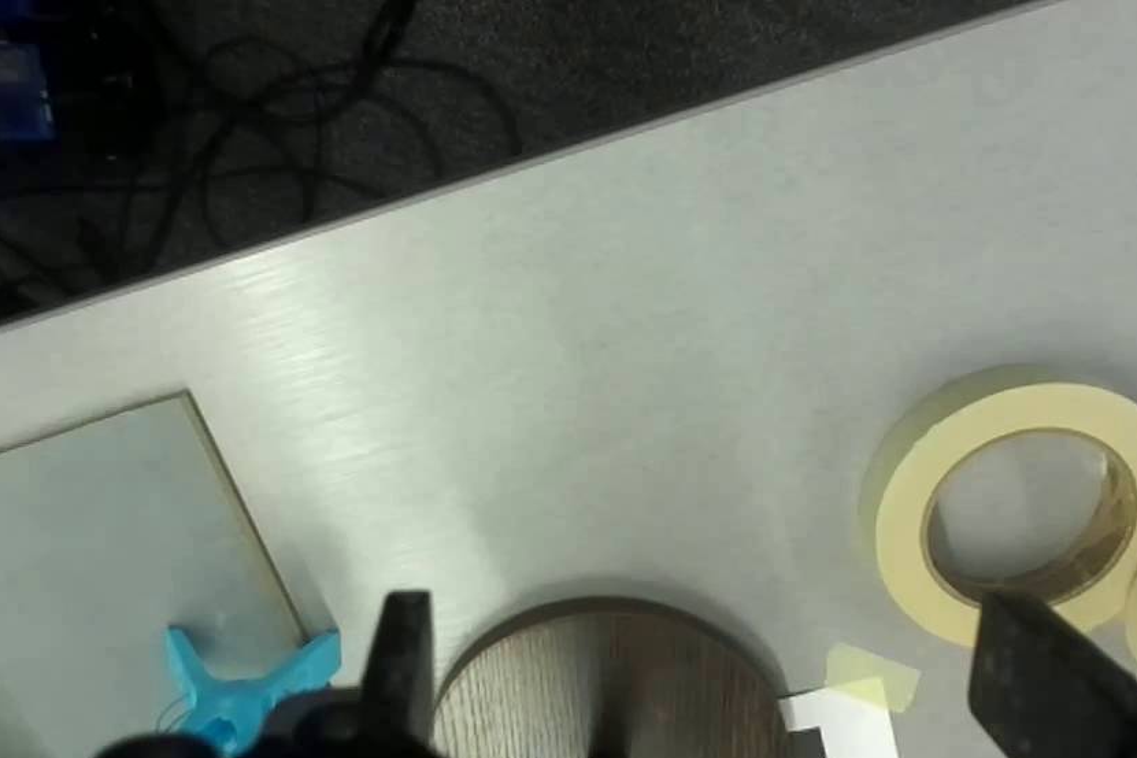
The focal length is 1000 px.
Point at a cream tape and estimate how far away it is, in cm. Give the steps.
Location: (1008, 402)
Edges: (934, 634), (1088, 385)
Size in the image = √((1088 − 934)² + (634 − 385)²) = 293 px
Physical size ≈ 11.4 cm
Distance = focal length × physical size ÷ size in the image = 1000 × 11.4 ÷ 293 = 38.9 cm
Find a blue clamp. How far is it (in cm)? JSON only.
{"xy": [229, 703], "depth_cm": 41.3}
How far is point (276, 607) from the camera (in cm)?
46.6
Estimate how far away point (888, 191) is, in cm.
37.1
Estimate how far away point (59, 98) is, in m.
0.973
